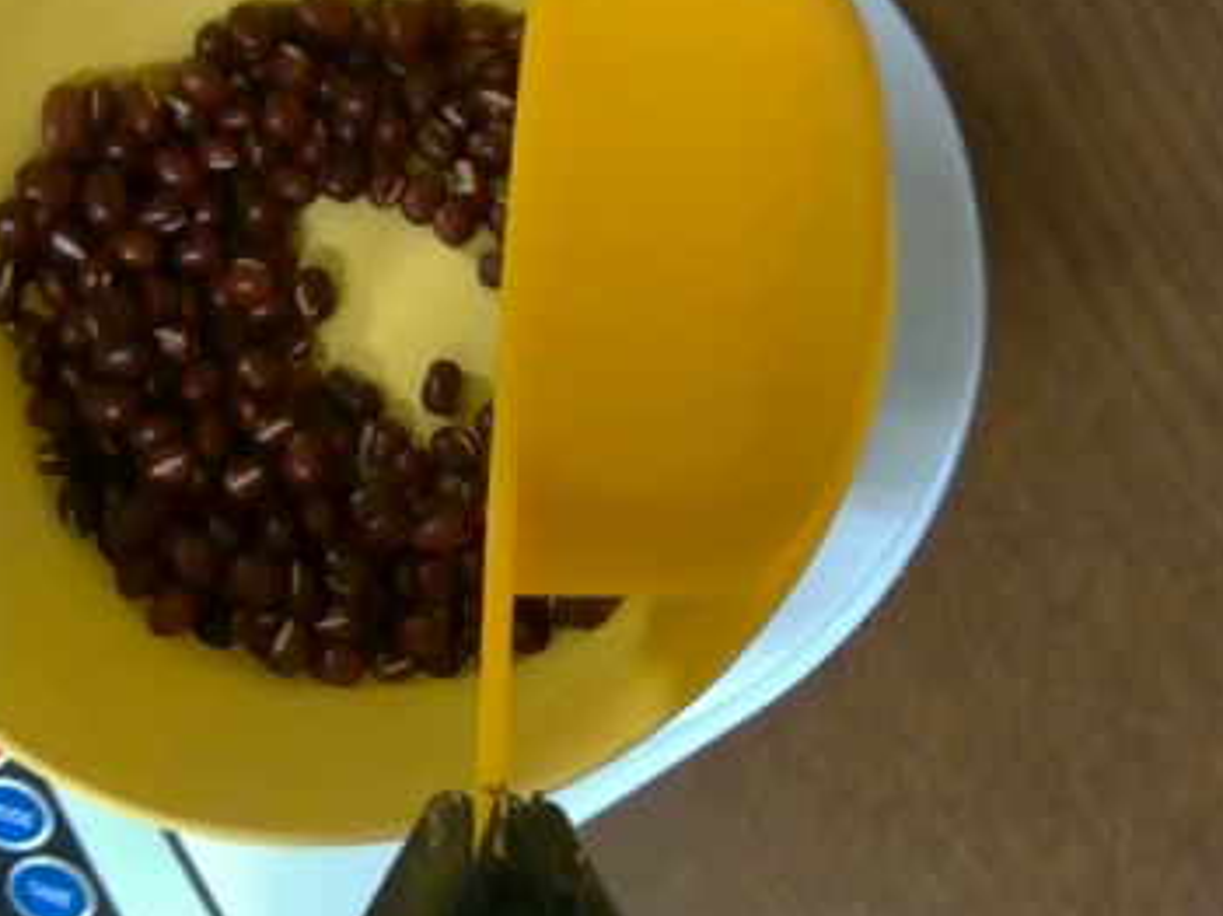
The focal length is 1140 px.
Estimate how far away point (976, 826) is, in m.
0.18
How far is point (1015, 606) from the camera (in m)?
0.19
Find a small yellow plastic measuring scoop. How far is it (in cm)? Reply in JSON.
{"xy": [700, 183], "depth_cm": 9.7}
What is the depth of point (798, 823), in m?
0.19
